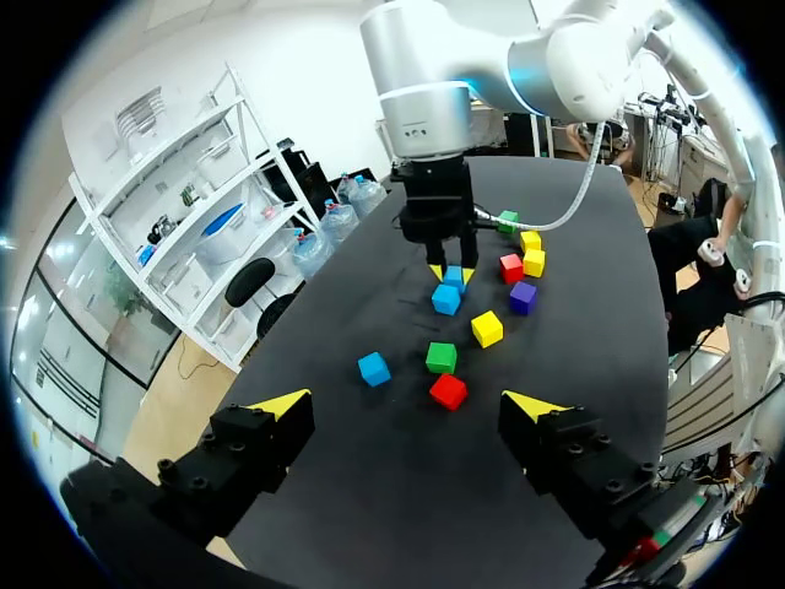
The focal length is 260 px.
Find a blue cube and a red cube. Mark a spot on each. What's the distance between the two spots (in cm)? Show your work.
Blue cube: pixel (374, 371), depth: about 31.9 cm
Red cube: pixel (448, 389), depth: about 27.3 cm
Offset in the image plane: about 8.7 cm
Depth offset = 31.9 - 27.3 = 4.6 cm
Distance = sqrt(offset in the image plane^2 + depth offset^2) = sqrt(8.7^2 + 4.6^2) = 9.8 cm
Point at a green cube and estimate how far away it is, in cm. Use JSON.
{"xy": [443, 355], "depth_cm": 30.6}
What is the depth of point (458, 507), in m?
0.204
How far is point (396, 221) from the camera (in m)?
0.612
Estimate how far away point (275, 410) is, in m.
0.081
